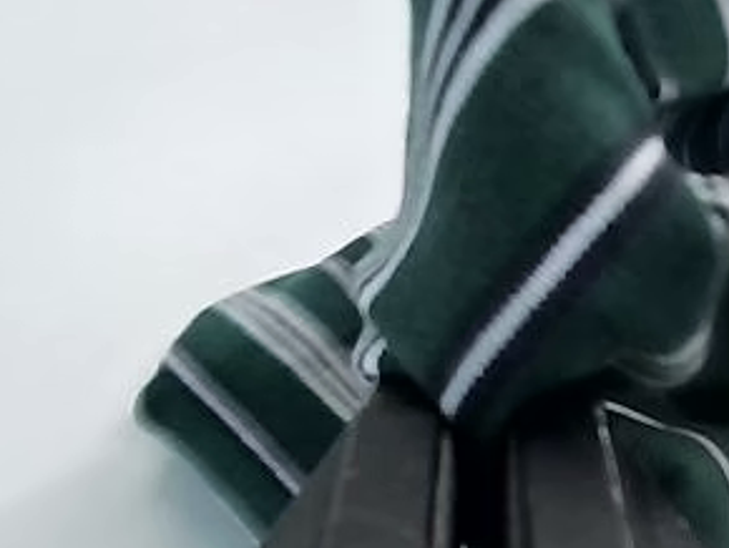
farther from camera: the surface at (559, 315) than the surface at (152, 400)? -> nope
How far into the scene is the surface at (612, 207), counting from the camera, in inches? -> 2.7 inches or so.
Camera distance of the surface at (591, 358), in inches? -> 2.8 inches from the camera.
